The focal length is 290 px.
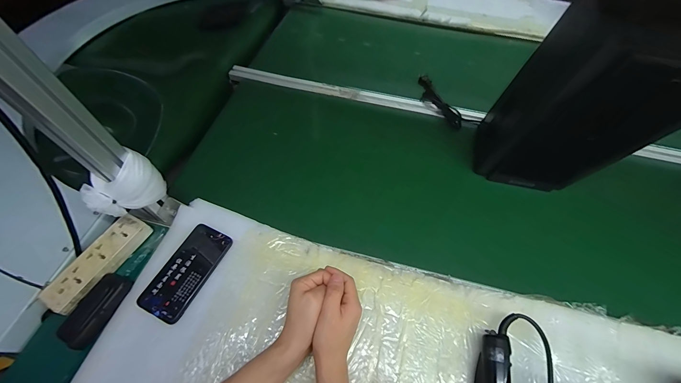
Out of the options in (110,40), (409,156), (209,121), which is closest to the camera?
(209,121)

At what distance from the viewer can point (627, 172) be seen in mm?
841

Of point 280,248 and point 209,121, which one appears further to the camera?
point 209,121

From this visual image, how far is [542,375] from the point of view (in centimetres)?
42.5

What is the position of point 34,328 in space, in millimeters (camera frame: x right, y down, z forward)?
(-484, 217, 453)

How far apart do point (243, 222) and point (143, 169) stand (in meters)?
0.179

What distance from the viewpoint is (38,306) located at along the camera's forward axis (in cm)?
45.2

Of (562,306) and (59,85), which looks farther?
(562,306)

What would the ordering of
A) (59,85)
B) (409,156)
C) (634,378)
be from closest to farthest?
1. (59,85)
2. (634,378)
3. (409,156)

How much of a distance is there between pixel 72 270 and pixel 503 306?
0.713 meters

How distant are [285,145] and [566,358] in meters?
0.692

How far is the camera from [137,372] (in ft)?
1.372

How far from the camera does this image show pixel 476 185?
2.491 ft

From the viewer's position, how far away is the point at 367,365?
0.431 m

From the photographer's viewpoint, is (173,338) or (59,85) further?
(173,338)

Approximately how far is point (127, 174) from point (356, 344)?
1.395 feet

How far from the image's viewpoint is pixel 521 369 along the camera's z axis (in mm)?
434

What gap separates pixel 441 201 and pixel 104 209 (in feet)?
2.413

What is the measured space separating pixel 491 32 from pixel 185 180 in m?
1.028

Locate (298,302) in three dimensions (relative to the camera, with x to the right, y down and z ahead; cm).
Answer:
(-5.7, 15.2, 39.3)

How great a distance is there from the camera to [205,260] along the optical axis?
0.495 m

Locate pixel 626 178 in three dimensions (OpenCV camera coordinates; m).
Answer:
(0.856, -0.038, 0.858)

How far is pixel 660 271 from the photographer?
57.2 centimetres
